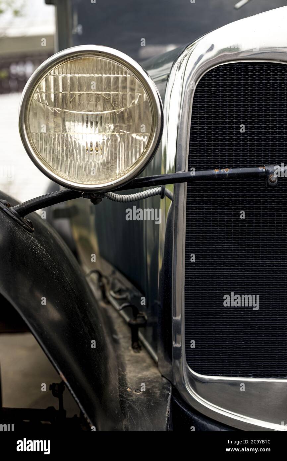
Not the length, the width: how wide is the headlight glass lens at 89,120? Tell me briefly. -> roughly 21.3 cm
For a two-finger grasp, how wide is the chrome headlight rim at 121,61? Tell me briefly. -> My estimate is 23.6 cm.
Not the pixel distance, the real one: how far is the headlight glass lens at 89,120 from the black metal bar at 143,183? Tell me briefly. -> Just about 14.3 cm.
